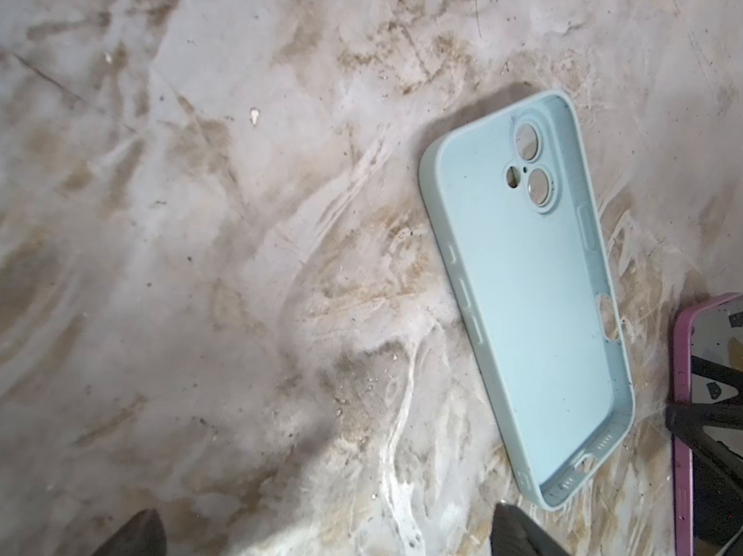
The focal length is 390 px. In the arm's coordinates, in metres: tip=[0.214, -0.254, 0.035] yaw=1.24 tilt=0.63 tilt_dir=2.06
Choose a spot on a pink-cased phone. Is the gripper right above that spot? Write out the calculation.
Pink-cased phone: pixel (720, 342)
Going straight down, the gripper lands at: (285, 489)
Error right in the image ≈ 0.256 m
Error up in the image ≈ 0.034 m
Image right, in the arm's axes = (cos(yaw), sin(yaw)) = (cos(1.24), sin(1.24)) = (0.325, 0.946)
Image up, in the arm's axes = (-sin(yaw), cos(yaw)) = (-0.946, 0.325)
Move = error right · image right + error up · image up = 0.256 · (0.325, 0.946) + 0.034 · (-0.946, 0.325) = (0.051, 0.253) m
New position = tip + move = (0.214, -0.254) + (0.051, 0.253) = (0.265, -0.001) m
Length of the move = √(0.051² + 0.253²) = 0.258 m
Lined up (within 0.02 m)? 0.258 ≥ 0.02, so no
